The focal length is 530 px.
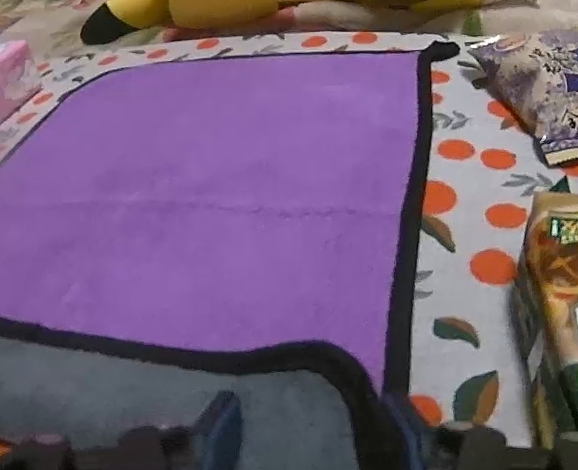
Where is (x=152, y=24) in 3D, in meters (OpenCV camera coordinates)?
(-0.170, -0.262, 0.611)

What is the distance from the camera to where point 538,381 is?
154mm

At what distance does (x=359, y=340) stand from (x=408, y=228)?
0.064 m

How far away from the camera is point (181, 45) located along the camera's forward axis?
46.9cm

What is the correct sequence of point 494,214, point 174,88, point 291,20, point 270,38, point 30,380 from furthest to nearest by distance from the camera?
point 291,20 → point 270,38 → point 174,88 → point 494,214 → point 30,380

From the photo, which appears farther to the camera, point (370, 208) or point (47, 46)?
point (47, 46)

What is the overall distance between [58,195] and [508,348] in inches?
10.13

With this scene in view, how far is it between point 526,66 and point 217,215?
0.202 metres

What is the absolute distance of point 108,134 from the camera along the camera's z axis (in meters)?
0.344

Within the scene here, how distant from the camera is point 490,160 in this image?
0.268 m

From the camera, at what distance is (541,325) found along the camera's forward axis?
15.4 centimetres

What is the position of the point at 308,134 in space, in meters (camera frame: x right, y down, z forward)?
(0.011, -0.058, 0.303)

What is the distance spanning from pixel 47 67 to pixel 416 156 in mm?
433

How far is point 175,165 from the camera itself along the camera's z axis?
11.75 inches

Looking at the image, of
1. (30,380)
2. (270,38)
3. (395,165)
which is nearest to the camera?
(30,380)

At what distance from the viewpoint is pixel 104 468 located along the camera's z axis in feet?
0.287

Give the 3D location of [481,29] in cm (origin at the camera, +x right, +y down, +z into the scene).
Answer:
(18.2, -20.1, 46.3)

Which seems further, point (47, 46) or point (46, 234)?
point (47, 46)

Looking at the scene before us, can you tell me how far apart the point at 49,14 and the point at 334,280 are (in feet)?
2.488

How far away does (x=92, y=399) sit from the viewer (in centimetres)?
16.1

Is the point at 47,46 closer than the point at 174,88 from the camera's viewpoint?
No

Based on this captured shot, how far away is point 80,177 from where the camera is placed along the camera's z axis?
1.012 feet

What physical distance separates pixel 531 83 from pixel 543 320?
18.3 cm
